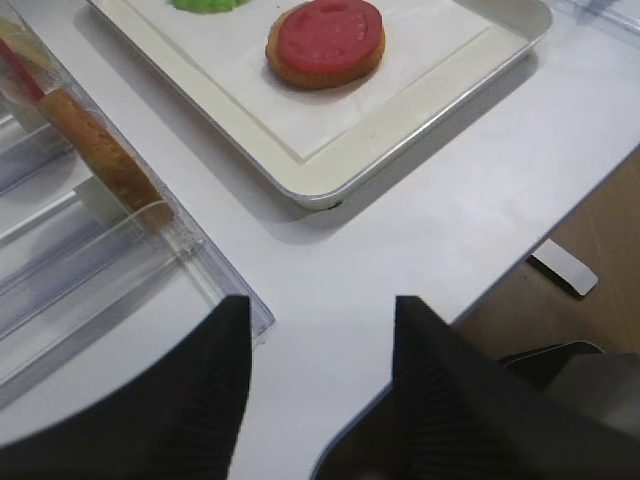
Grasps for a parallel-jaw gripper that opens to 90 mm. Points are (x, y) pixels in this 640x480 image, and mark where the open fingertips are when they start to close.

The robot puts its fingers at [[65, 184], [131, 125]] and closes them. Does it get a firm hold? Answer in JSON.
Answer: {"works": true}

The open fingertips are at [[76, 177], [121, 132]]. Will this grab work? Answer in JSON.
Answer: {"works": true}

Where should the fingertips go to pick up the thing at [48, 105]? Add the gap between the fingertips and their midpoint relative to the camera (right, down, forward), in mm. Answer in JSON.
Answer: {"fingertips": [[68, 175], [133, 134]], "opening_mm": 42, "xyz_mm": [-125, -35, 280]}

